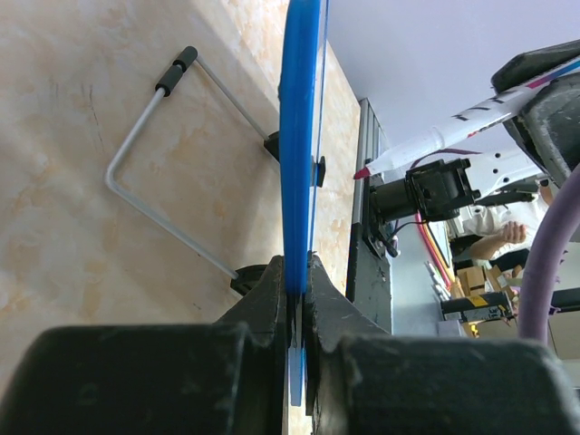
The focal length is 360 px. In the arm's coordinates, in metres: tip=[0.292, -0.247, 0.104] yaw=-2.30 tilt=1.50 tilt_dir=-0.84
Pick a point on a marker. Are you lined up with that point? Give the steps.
Marker: pixel (500, 108)
Spot straight below the gripper: (155, 304)
Gap right in the picture ≈ 0.002 m
Gap up in the picture ≈ 0.040 m
Picture right, in the arm's axes = (cos(yaw), sin(yaw)) = (cos(-2.30), sin(-2.30)) = (-0.666, -0.746)
Picture up, in the arm's axes = (-sin(yaw), cos(yaw)) = (0.746, -0.666)
Move = gap right × picture right + gap up × picture up = 0.002 × (-0.666, -0.746) + 0.040 × (0.746, -0.666) = (0.029, -0.028) m
Goal = tip + move = (0.292, -0.247) + (0.029, -0.028) = (0.321, -0.275) m
Length of the move = √(0.029² + (-0.028)²) = 0.040 m
Lined up (within 0.02 m)? 0.040 ≥ 0.02, so no
